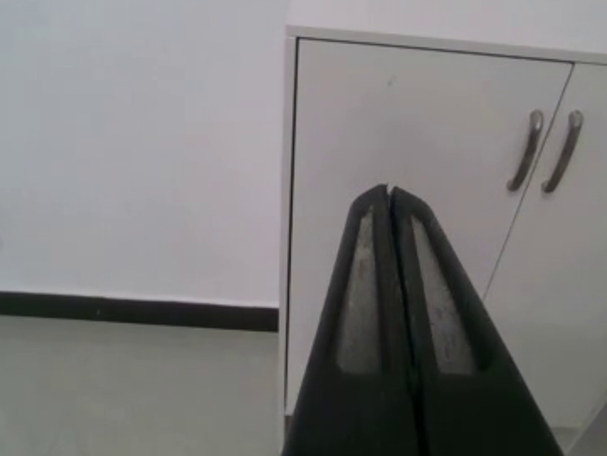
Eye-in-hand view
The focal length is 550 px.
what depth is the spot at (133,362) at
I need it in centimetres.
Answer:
105.5 cm
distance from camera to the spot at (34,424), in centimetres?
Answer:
96.9 cm
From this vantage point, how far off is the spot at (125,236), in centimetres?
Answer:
97.1 cm
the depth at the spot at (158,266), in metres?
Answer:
1.018 m
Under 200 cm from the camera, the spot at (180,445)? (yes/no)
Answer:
Yes
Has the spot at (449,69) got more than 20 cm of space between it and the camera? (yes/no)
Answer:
Yes
